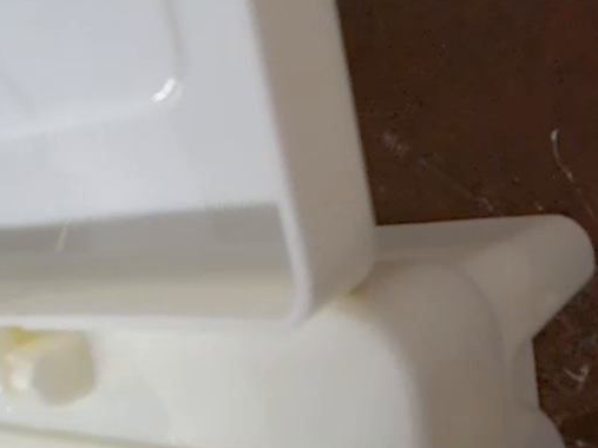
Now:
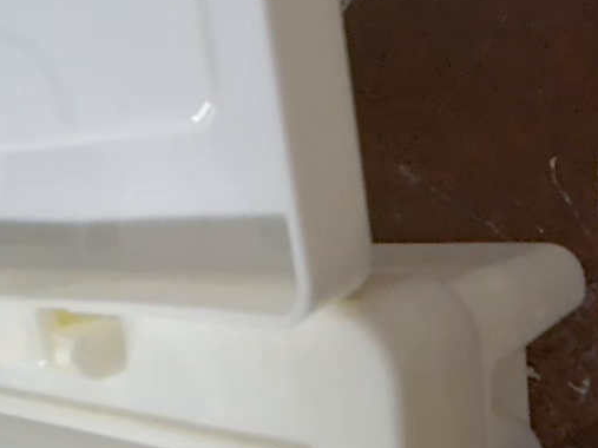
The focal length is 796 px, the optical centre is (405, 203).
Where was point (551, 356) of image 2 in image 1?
[548, 342]
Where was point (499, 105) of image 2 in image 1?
[496, 71]
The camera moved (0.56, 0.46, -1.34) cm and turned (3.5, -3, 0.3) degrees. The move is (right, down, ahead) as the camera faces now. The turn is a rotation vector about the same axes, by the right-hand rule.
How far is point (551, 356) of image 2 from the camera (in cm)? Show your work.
In image 1: (548, 342)
Lens distortion: small, but non-square pixels can throw off triangulation
Estimated depth ~ 16.2 cm
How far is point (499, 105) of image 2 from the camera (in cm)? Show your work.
In image 1: (496, 71)
Lens distortion: small, but non-square pixels can throw off triangulation
Estimated depth ~ 16.3 cm
